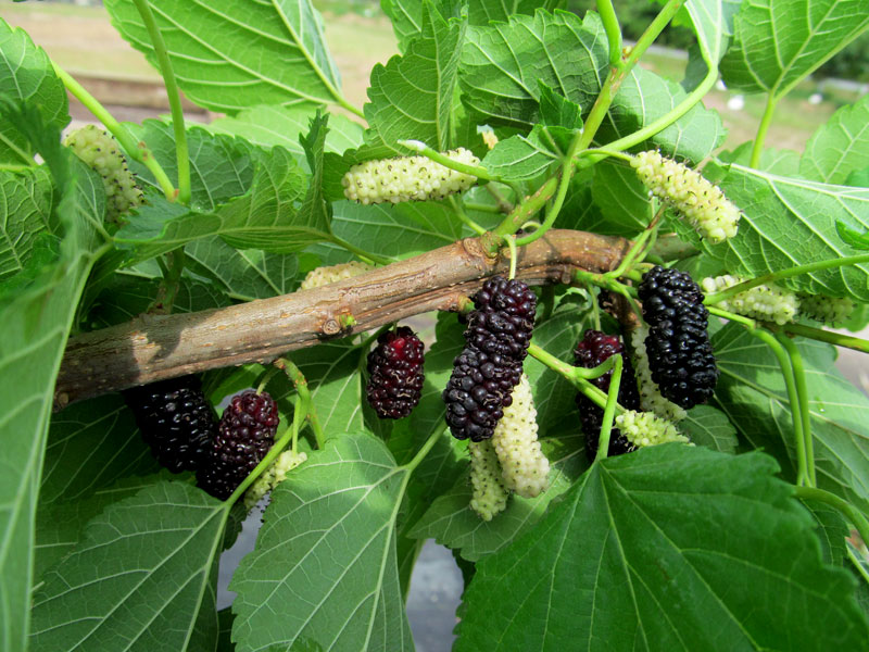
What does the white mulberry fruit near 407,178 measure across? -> 1 cm.
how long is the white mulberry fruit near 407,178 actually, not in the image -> 3 cm.
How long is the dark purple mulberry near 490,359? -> 3 cm.
